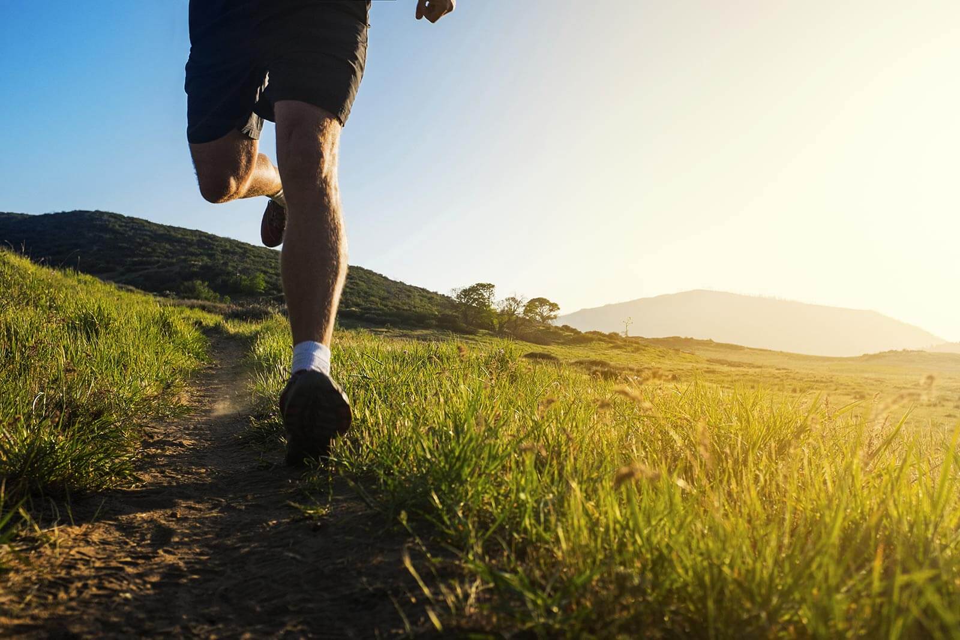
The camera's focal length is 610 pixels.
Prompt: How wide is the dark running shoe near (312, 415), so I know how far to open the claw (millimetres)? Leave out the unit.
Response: 111

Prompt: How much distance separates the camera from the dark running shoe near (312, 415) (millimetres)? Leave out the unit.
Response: 947

